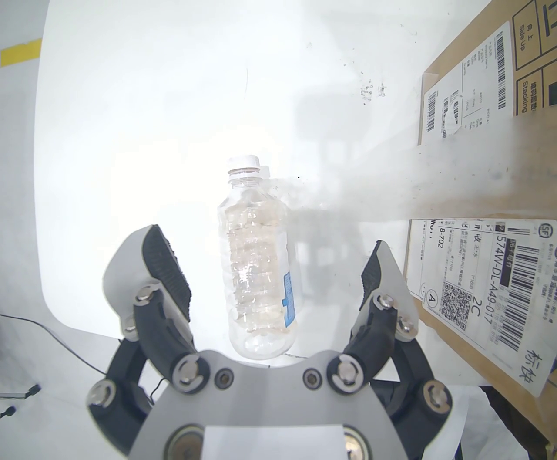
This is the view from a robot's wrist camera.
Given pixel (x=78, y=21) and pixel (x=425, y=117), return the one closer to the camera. pixel (x=425, y=117)
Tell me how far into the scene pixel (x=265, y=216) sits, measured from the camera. about 174mm
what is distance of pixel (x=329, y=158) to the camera about 213mm
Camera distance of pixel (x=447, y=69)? about 149mm
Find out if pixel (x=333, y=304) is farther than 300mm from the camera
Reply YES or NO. NO
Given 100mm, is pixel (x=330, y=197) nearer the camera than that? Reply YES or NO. NO
